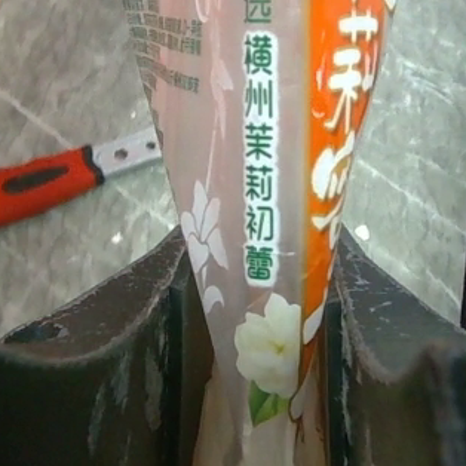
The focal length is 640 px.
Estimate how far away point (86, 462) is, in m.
0.06
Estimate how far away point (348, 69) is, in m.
0.08
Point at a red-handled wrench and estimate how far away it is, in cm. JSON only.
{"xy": [5, 196], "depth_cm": 39.1}
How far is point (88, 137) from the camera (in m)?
0.44
